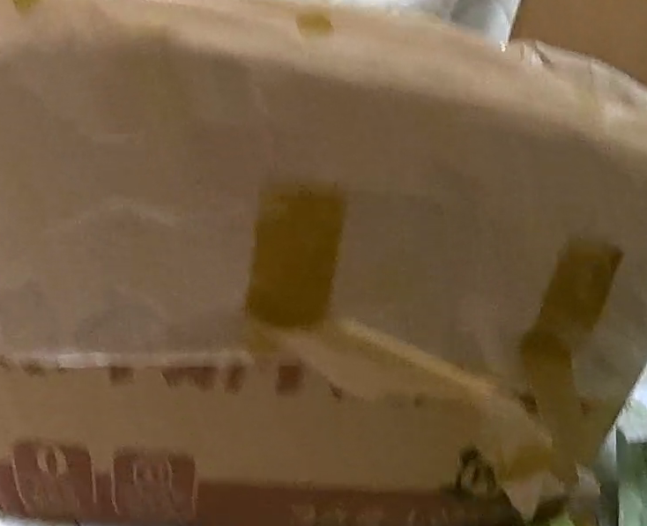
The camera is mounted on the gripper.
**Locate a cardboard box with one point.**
(301, 255)

